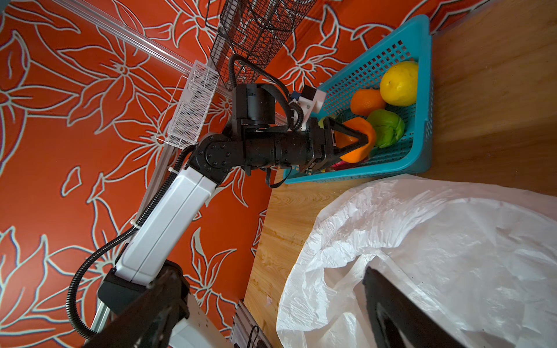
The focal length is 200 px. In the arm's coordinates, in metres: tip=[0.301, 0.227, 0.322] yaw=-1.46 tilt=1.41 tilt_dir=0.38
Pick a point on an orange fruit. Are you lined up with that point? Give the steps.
Orange fruit: at (366, 102)
Where the gripper would land if it went straight down: (517, 331)
Offset right in the picture ~ 0.025 m (measured parallel to the ground, though from here the point appears left of the landing spot)
Offset up in the picture ~ 0.363 m
Picture right, in the arm's axes = (cos(yaw), sin(yaw)) = (cos(-1.46), sin(-1.46)) = (0.111, -0.994)
Picture up, in the arm's axes = (-sin(yaw), cos(yaw)) = (0.994, 0.111)
Move = offset right * picture right + offset up * picture up = 0.025 * (0.111, -0.994) + 0.363 * (0.994, 0.111) = (0.364, 0.015) m
Goal = tip + move = (0.301, 0.227) + (0.364, 0.015) = (0.665, 0.242) m
Distance to move = sqrt(0.364**2 + 0.015**2) = 0.364 m
Lined up (within 0.02 m)? 0.364 >= 0.02, so no
